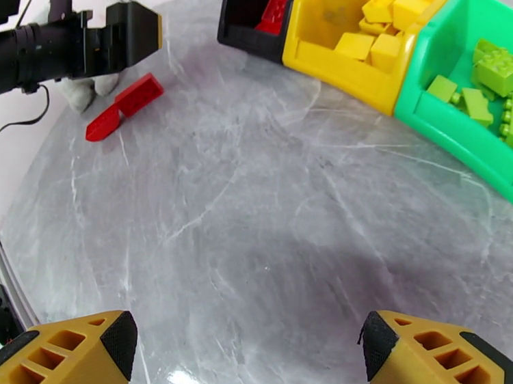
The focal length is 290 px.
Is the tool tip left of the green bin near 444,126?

yes

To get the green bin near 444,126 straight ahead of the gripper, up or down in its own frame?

up

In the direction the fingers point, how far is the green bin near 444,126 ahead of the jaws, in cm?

9.7 cm

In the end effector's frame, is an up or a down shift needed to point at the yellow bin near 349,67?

up

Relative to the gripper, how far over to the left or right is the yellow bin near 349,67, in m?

right 0.079 m

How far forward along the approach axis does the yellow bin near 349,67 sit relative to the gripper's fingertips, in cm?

16.7 cm

